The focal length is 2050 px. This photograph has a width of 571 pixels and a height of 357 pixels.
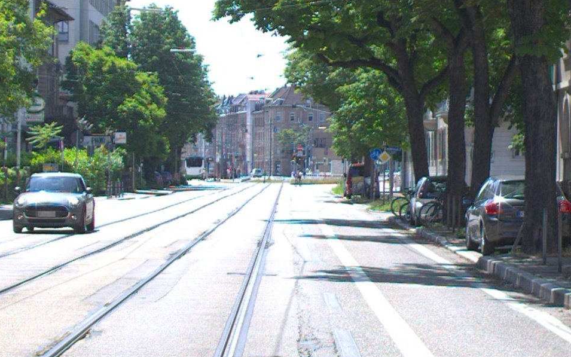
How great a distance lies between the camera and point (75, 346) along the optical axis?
1786 centimetres

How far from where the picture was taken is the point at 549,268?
3118 centimetres

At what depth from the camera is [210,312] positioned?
21985mm

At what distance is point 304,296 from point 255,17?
42.7 meters

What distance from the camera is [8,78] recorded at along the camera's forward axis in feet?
233

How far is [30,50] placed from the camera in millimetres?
67349

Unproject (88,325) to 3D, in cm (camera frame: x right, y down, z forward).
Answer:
(-191, 142, 1991)

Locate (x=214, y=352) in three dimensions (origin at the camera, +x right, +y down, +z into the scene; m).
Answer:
(-0.60, 1.46, 17.32)

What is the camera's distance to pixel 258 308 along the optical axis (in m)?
23.1

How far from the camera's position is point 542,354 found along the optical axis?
712 inches

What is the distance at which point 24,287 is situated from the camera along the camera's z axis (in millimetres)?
26424

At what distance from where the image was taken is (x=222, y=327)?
20.0m

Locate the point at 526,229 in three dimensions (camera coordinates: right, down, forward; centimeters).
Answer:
(451, 94, 3830)
